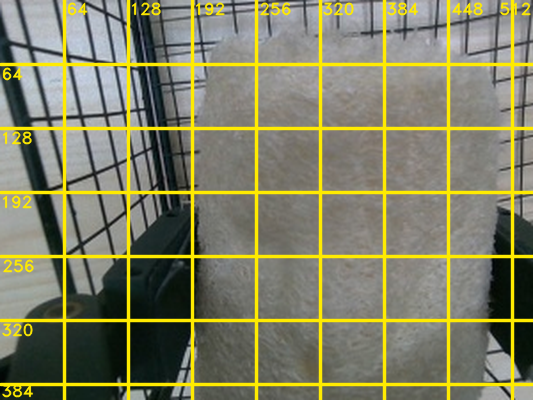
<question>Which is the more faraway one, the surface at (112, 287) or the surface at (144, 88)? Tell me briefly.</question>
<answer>The surface at (144, 88) is further.</answer>
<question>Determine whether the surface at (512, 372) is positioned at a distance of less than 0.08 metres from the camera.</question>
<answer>no</answer>
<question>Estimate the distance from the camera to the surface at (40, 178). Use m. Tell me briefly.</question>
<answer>Approximately 0.073 metres.</answer>
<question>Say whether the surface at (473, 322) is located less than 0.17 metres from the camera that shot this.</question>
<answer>yes</answer>
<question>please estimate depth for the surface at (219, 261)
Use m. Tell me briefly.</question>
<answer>The depth is 0.075 metres.</answer>
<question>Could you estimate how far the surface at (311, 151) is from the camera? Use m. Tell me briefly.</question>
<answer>It's roughly 0.064 metres from the lens.</answer>
